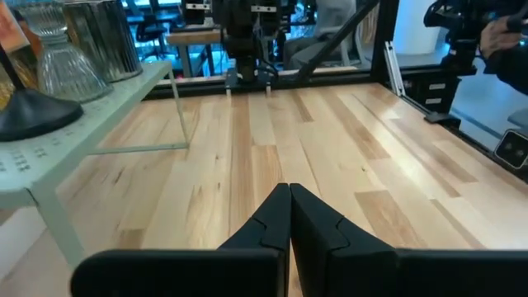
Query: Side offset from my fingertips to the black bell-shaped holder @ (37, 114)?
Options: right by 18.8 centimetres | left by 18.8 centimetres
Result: left by 18.8 centimetres
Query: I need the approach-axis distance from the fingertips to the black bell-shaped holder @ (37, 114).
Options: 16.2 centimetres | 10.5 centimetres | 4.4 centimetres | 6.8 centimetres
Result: 10.5 centimetres
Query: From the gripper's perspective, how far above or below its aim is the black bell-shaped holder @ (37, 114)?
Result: Up by 1.2 centimetres
